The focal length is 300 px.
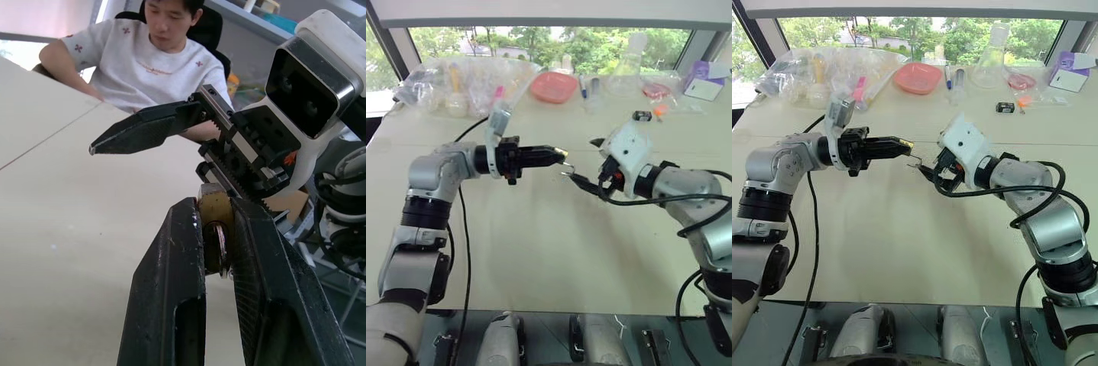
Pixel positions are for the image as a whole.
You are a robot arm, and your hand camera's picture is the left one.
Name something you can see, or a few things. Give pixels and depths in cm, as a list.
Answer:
- white T-shirt (146, 61): 91.2 cm
- padlock (213, 221): 8.9 cm

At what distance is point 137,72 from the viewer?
0.909 meters

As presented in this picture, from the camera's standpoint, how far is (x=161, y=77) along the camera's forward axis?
923mm

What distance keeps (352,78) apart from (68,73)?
0.874 m

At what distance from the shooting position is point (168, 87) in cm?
92.6

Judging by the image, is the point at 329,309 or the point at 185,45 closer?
the point at 329,309

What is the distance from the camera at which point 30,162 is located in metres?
0.357

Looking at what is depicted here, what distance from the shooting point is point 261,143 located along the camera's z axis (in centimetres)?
15.8

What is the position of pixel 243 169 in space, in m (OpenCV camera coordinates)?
(0.033, -0.008, 0.162)

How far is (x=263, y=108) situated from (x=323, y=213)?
0.212 metres

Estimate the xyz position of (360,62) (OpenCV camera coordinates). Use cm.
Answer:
(7.7, -5.2, 12.9)

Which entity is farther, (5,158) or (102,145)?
(5,158)

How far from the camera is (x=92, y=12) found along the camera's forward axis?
1133mm

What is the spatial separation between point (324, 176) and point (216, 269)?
0.239 meters

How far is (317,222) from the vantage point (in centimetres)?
33.2

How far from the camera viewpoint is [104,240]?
0.990 feet

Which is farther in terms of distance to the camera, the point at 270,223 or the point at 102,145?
the point at 102,145

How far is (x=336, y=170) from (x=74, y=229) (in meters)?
0.256
